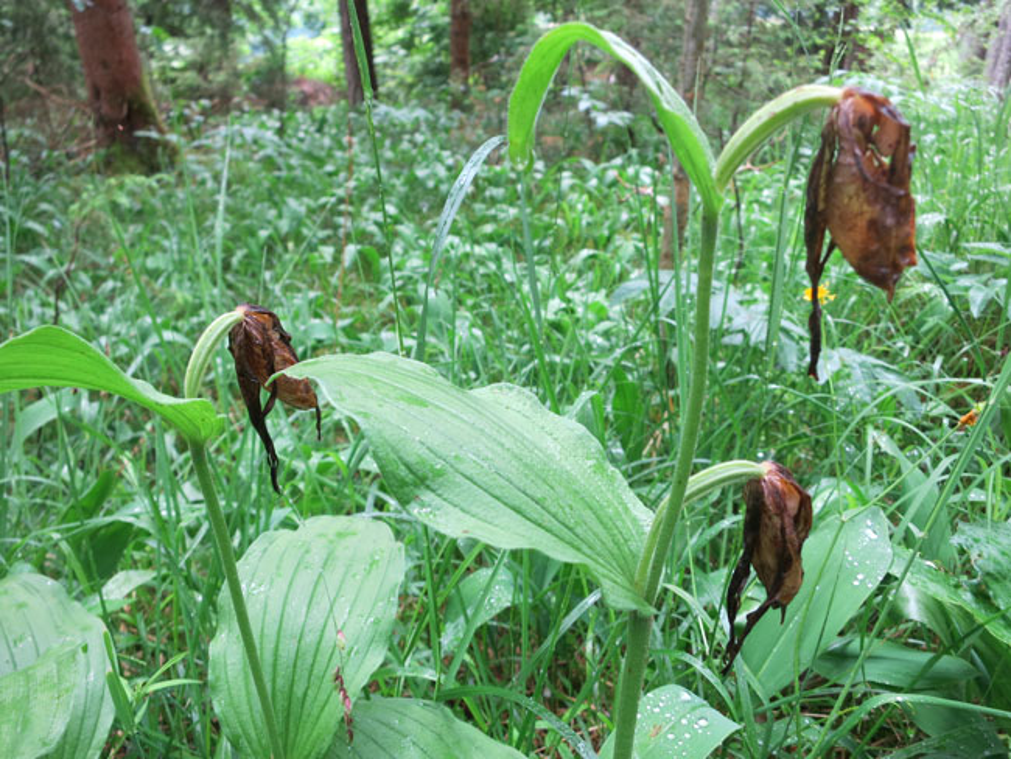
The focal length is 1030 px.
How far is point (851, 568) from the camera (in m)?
0.36
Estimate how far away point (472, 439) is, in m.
0.29
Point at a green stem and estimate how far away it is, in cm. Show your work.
Pixel: (691, 423)
Endpoints: (654, 601), (714, 213)
Size in the image = sqrt((714 - 654)^2 + (601 - 213)^2) = 393 px
Real size ≈ 10.5 cm
Depth = focal length * real size / size in the image = 1030 * 10.5 / 393 = 27.5 cm
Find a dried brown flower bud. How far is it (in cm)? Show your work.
Pixel: (860, 199)
Endpoints: (817, 377), (873, 94)
Size in the image = sqrt((873 - 817)^2 + (377 - 94)^2) = 288 px
Real size ≈ 6.8 cm
Depth = focal length * real size / size in the image = 1030 * 6.8 / 288 = 24.3 cm
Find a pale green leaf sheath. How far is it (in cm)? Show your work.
Pixel: (492, 465)
Endpoints: (302, 363), (641, 549)
Size in the image = sqrt((641 - 302)^2 + (549 - 363)^2) = 387 px
Real size ≈ 10.9 cm
Depth = focal length * real size / size in the image = 1030 * 10.9 / 387 = 29.0 cm
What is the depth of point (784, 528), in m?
0.29
